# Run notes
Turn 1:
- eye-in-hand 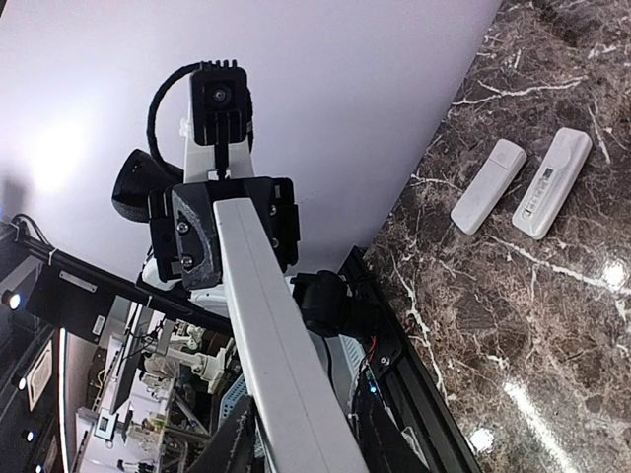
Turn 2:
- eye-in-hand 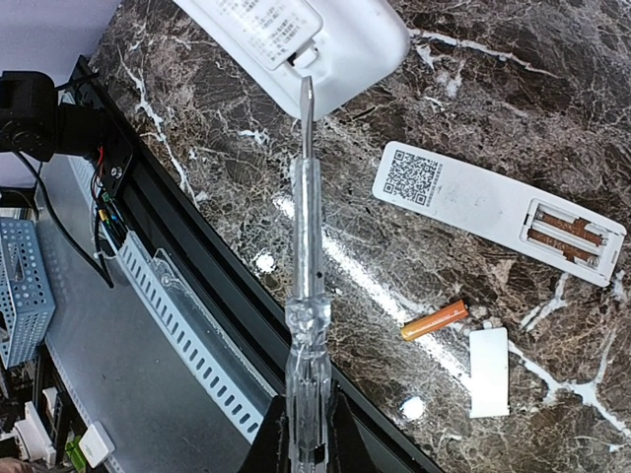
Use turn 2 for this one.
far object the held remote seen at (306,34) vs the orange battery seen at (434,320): The orange battery
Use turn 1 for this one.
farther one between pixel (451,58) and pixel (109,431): Pixel (109,431)
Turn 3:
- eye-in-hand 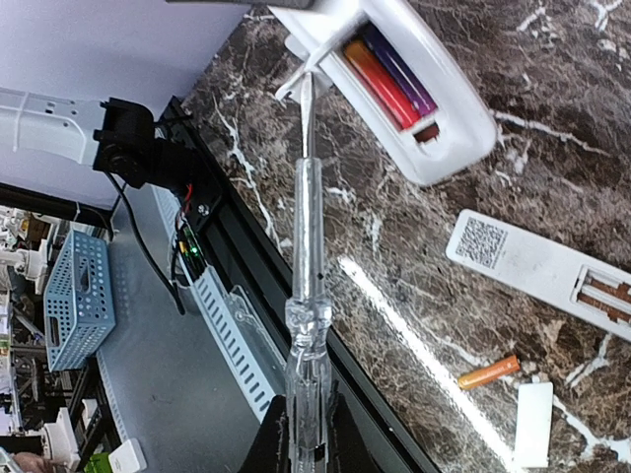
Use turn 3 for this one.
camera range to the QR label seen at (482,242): 194 millimeters
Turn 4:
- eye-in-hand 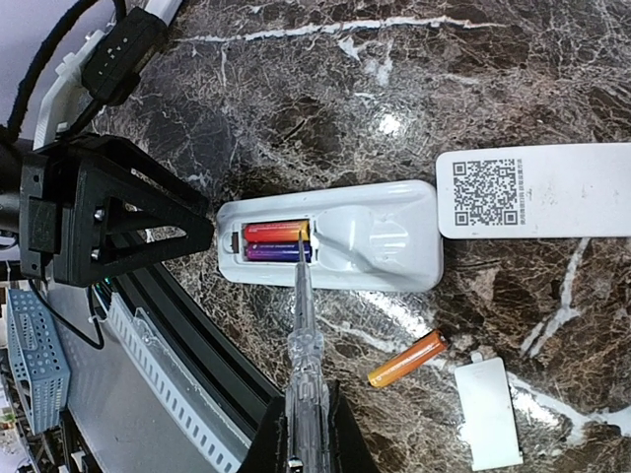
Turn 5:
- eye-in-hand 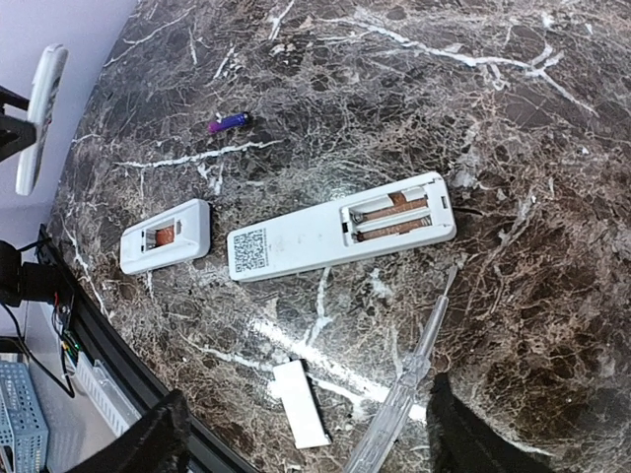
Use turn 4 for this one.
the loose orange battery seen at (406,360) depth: 146 millimeters
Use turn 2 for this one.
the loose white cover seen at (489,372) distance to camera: 175 millimeters
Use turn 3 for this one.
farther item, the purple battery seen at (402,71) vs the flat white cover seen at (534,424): The flat white cover
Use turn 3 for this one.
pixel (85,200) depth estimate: 589 millimeters
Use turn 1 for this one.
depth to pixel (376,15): 524 millimeters
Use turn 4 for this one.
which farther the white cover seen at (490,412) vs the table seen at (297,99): The table
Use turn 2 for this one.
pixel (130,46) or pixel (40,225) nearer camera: Pixel (130,46)
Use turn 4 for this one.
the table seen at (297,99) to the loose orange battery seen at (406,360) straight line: 156 millimeters
